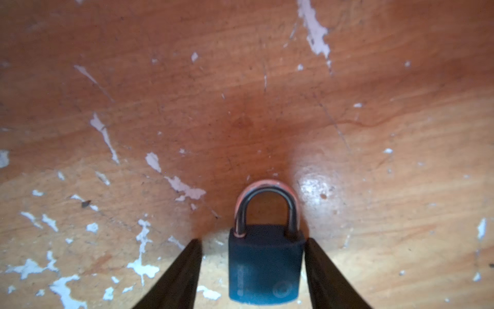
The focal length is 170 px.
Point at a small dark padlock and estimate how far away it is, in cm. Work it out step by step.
Pixel: (265, 247)
Opposite edges: (228, 242), (305, 242)
Size in pixels = 305 - 228 = 77 px
Physical size ~ 3.7 cm
Distance from the camera = focal length * physical size / size in pixels = 170 * 3.7 / 77 = 8.2 cm
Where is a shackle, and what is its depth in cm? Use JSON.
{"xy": [266, 185], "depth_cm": 8.4}
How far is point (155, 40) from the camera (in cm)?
7.2
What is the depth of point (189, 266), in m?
0.078
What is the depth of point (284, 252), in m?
0.082
